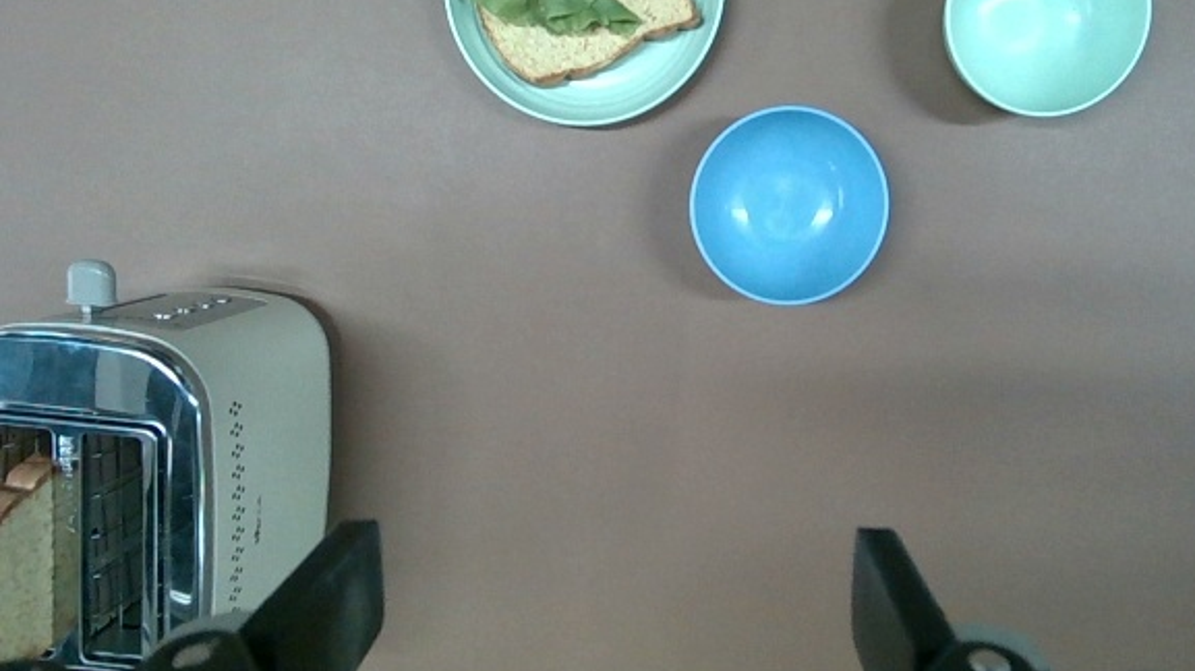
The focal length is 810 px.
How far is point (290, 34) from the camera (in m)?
0.600
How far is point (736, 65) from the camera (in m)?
0.595
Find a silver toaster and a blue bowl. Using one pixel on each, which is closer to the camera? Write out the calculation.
Silver toaster: at (168, 415), depth ~ 44.7 cm
Blue bowl: at (790, 191), depth ~ 58.9 cm
Compare the depths: 44.7 < 58.9
Answer: silver toaster
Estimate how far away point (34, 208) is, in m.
0.620
